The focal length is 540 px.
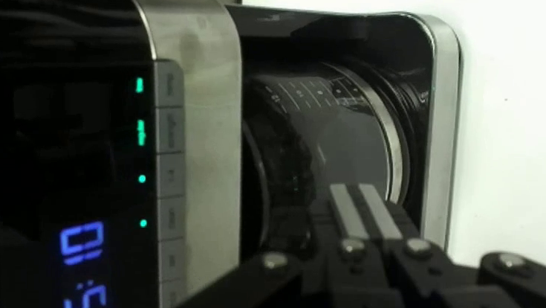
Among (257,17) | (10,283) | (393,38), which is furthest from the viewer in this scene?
(393,38)

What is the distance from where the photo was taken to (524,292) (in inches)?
4.59

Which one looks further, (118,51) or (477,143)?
(477,143)

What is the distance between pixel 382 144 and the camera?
1.131 ft

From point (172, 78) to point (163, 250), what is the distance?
0.202 feet

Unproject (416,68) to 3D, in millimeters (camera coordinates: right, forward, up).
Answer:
(93, 361, 56)

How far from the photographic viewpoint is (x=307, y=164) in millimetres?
296

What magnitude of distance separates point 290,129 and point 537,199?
0.606ft

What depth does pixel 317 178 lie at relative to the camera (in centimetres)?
29.9

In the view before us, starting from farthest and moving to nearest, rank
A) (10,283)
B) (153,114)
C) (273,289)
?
(153,114) → (10,283) → (273,289)

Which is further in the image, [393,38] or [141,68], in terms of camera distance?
[393,38]

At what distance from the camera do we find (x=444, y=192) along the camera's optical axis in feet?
1.244

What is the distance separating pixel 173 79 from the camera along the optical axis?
0.627 ft

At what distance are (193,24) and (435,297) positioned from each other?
134 mm

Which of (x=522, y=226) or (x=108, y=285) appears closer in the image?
(x=108, y=285)

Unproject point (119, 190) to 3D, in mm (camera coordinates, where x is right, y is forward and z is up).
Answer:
(-51, 179, -12)

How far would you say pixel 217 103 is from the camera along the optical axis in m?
0.206

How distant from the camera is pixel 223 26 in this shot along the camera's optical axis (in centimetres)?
21.2

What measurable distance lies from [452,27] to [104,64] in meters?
0.288

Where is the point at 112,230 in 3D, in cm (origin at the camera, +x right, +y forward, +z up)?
(-5.3, 17.9, -2.5)

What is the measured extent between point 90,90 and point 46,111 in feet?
0.052

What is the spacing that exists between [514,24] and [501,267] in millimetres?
288

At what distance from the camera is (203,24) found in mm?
205
